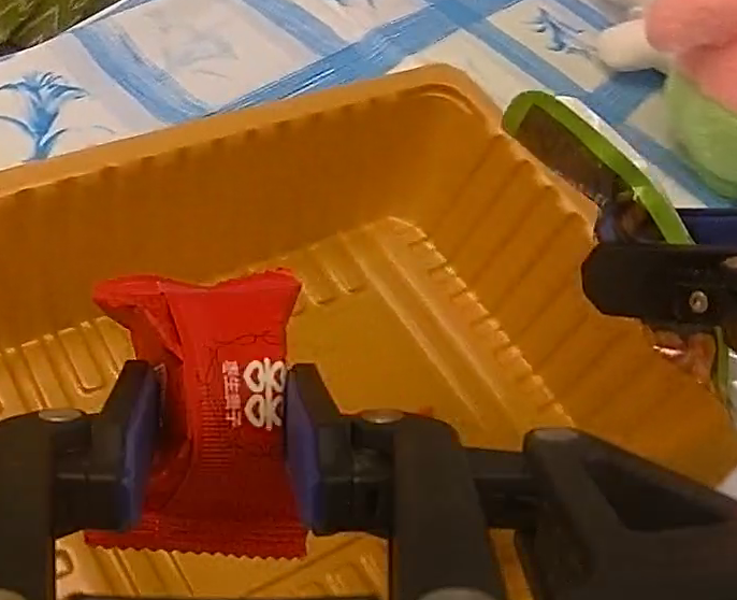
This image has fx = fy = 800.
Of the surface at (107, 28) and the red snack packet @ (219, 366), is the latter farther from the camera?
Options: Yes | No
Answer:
No
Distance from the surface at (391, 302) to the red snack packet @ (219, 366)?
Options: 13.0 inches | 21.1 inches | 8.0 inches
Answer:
8.0 inches
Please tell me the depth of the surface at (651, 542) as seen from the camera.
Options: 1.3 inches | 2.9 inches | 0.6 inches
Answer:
2.9 inches
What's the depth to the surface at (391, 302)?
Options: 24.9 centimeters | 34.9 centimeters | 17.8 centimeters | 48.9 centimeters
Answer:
34.9 centimeters
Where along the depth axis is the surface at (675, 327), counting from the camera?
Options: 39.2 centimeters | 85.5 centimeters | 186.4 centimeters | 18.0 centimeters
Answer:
18.0 centimeters
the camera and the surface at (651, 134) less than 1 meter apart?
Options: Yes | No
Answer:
Yes
